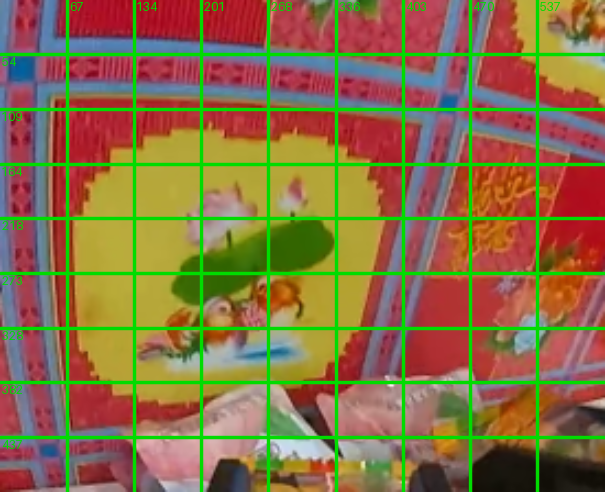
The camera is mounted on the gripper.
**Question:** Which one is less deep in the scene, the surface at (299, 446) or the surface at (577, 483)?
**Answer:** It's the surface at (577, 483).

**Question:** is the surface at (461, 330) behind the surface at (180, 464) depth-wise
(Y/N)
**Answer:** Y.

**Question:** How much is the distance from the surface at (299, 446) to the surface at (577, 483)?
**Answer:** Close to 10.3 centimetres.

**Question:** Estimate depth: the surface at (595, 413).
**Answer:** Approximately 13.8 centimetres.

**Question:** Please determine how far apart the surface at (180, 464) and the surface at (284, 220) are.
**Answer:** I get 9.0 centimetres.

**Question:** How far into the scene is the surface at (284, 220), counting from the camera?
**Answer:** It's about 19.2 centimetres away.

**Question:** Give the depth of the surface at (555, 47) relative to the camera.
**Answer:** Its depth is about 20.1 centimetres.

